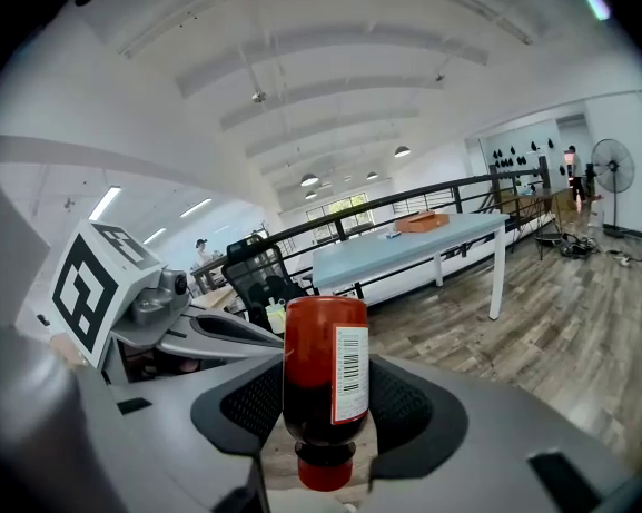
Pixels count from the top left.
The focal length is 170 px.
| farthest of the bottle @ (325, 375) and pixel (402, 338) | Pixel (402, 338) |
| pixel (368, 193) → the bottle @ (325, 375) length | 6.7 m |
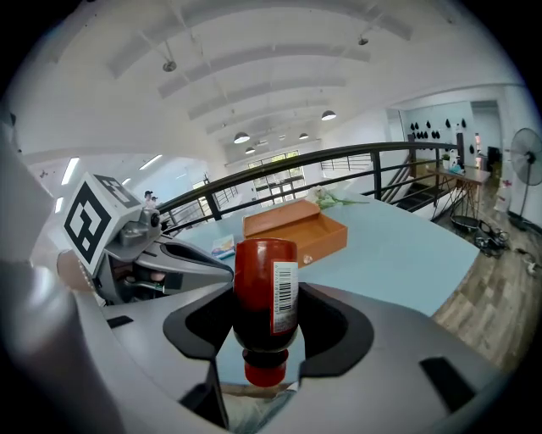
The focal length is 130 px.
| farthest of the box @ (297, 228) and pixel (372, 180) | Pixel (372, 180) |
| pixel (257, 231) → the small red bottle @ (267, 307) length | 0.3 m |
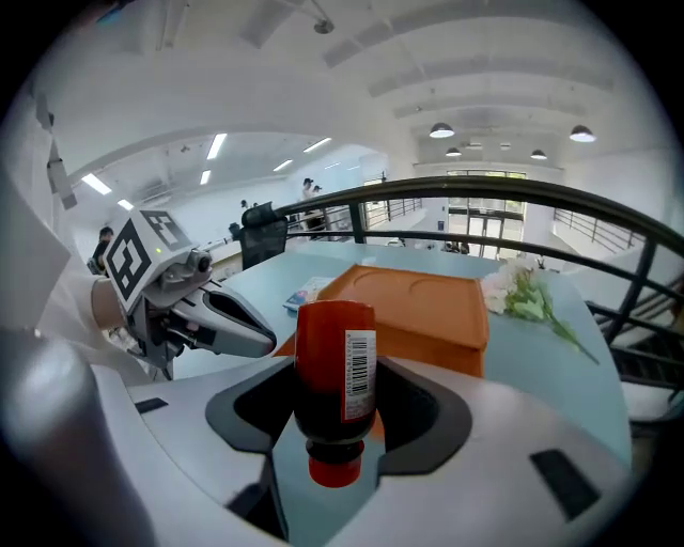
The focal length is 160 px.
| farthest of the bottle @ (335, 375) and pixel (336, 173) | Pixel (336, 173) |
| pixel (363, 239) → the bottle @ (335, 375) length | 0.8 m |
